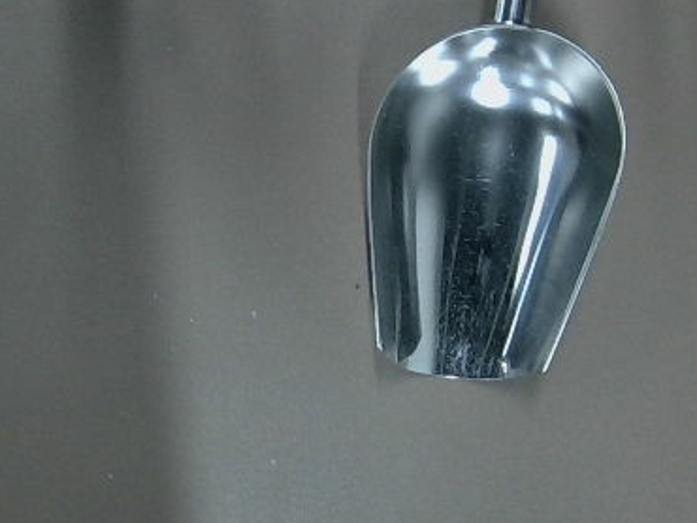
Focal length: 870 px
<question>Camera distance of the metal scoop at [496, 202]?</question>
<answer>about 34.8 centimeters</answer>
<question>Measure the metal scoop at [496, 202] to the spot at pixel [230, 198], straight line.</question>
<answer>about 10.9 centimeters</answer>
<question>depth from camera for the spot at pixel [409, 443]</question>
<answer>about 38.1 centimeters</answer>
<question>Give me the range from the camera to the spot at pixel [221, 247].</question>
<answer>about 36.8 centimeters</answer>
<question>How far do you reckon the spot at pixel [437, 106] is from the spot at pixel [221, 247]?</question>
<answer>about 10.8 centimeters</answer>
